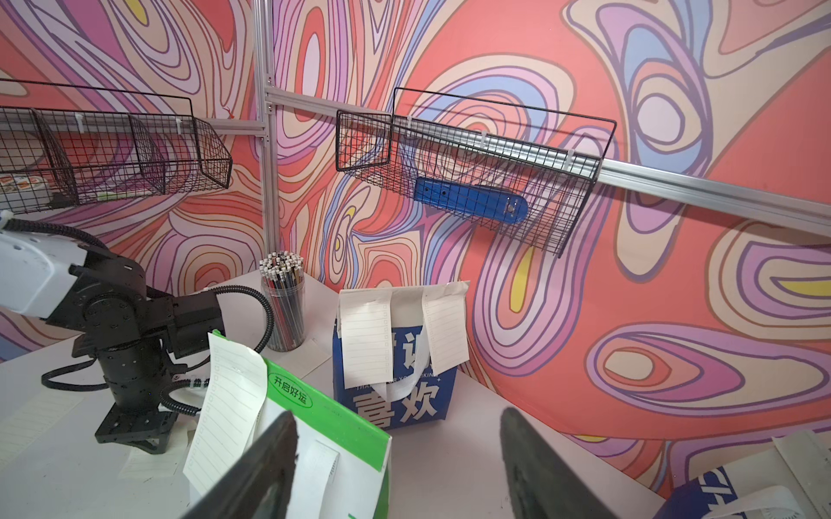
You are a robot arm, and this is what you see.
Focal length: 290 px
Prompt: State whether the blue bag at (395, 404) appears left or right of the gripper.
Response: left

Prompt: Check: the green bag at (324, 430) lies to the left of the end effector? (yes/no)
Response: yes

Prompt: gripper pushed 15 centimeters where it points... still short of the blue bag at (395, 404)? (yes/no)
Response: yes

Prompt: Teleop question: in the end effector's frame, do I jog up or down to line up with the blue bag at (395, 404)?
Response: down

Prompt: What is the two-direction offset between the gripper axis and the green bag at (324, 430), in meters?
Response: 0.067 to the left, then 0.145 down

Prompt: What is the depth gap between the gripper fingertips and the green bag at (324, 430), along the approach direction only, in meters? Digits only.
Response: 0.098

